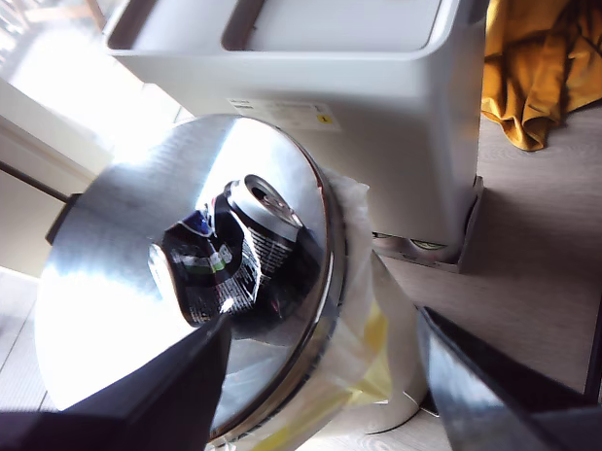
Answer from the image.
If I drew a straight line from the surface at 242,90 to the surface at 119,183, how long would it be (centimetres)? 15.5
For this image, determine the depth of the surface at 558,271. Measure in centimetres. 82.9
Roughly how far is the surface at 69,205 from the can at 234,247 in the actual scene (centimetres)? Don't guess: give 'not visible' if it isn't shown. 24.9
